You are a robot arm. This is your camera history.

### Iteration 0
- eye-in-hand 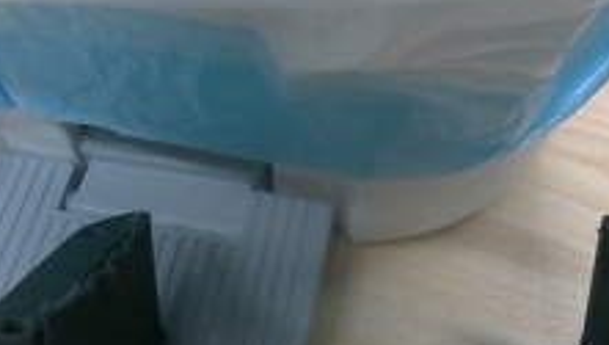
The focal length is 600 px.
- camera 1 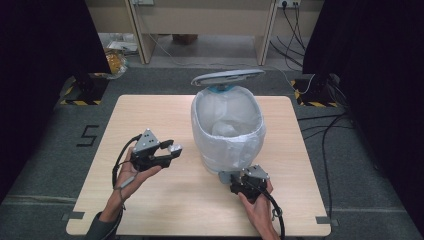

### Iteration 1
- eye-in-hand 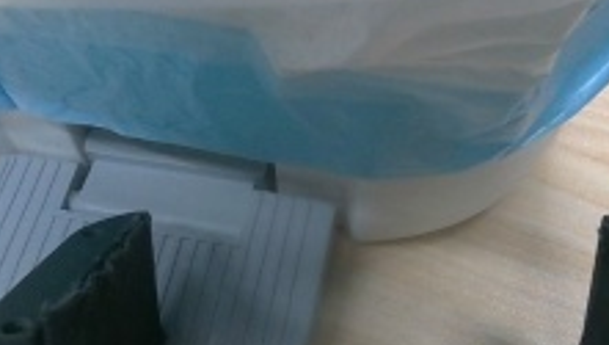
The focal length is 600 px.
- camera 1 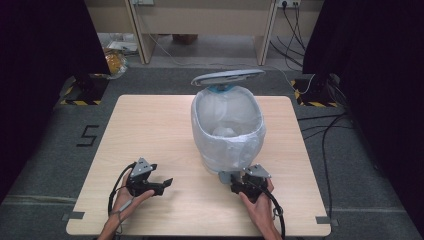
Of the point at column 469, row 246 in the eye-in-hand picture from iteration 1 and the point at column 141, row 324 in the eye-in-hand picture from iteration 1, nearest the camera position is the point at column 141, row 324 in the eye-in-hand picture from iteration 1.
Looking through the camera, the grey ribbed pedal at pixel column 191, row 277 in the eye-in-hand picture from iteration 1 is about 10 centimeters away.
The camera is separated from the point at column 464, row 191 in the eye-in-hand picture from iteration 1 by 12 centimeters.
